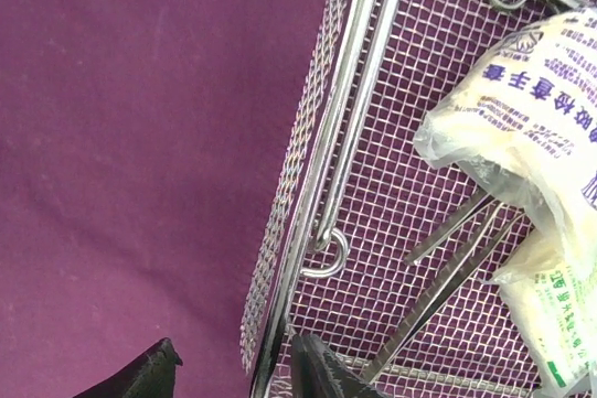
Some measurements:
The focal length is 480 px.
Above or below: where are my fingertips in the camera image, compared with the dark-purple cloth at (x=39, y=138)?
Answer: In the camera image, the fingertips are below the dark-purple cloth at (x=39, y=138).
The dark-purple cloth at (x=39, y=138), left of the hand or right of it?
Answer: The answer is left.
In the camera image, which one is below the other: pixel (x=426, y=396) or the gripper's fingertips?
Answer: Pixel (x=426, y=396) appears below the gripper's fingertips in the camera image.
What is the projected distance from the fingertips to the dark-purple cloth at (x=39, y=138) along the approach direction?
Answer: 7.7 centimeters in the pointing direction.
